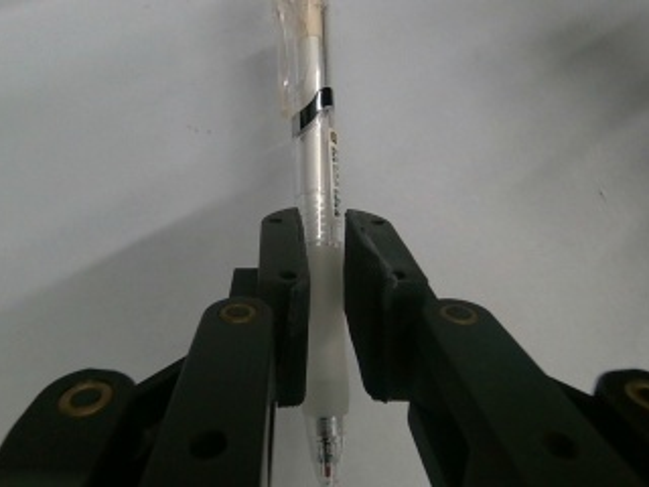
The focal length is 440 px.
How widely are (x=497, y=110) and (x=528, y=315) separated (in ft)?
0.275

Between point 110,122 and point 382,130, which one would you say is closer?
point 110,122

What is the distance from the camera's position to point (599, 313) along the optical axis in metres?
0.190

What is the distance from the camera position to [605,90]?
0.220 metres

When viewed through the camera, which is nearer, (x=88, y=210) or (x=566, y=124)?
(x=88, y=210)

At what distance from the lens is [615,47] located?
0.231 metres

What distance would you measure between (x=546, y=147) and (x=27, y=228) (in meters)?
0.197

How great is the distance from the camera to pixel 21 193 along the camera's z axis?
0.360 ft

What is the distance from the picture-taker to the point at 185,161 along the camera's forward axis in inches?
5.09

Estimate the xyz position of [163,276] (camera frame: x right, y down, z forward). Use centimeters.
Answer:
(-4.6, 0.9, 12.1)

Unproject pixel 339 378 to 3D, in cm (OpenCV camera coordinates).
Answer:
(0.3, 2.8, 9.3)

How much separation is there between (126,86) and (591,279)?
0.192 meters

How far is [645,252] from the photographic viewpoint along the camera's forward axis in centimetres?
21.0

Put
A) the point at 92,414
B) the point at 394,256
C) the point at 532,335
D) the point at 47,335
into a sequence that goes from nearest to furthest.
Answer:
the point at 92,414, the point at 394,256, the point at 47,335, the point at 532,335

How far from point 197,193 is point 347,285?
0.058 m

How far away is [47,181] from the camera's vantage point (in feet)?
0.370

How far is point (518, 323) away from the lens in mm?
171

